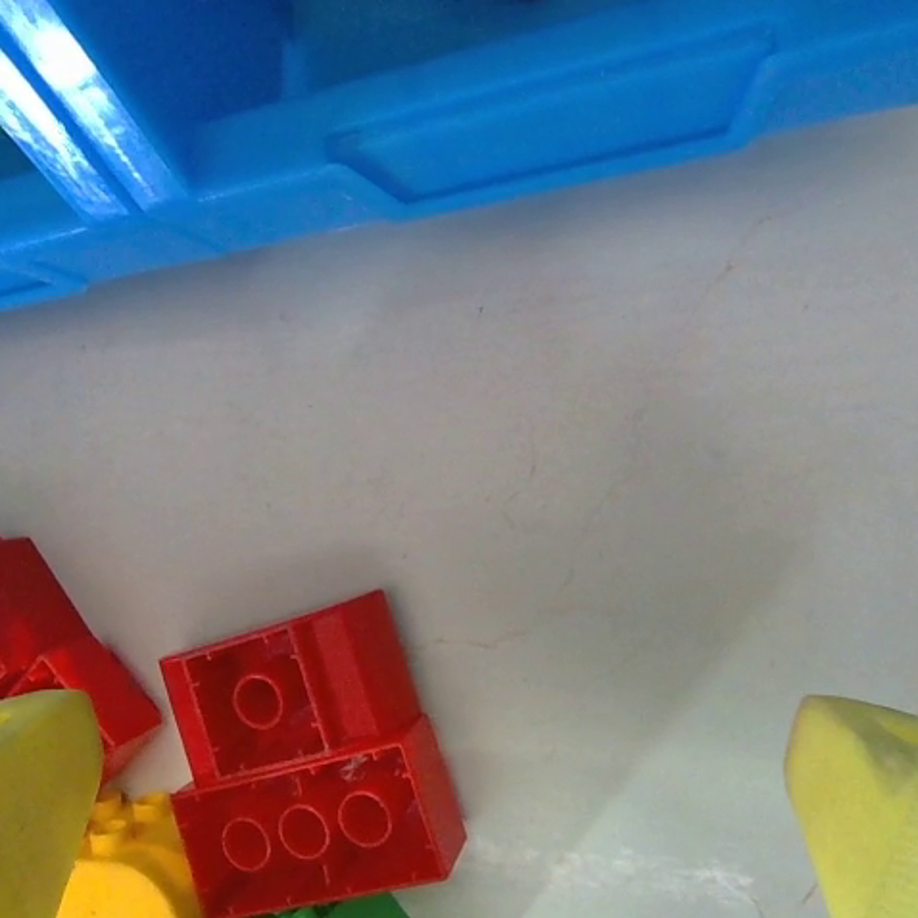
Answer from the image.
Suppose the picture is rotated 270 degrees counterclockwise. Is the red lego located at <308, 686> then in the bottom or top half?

Top

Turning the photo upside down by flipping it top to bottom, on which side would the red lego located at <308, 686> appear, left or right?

Left

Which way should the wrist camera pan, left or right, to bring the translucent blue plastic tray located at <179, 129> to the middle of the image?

Left

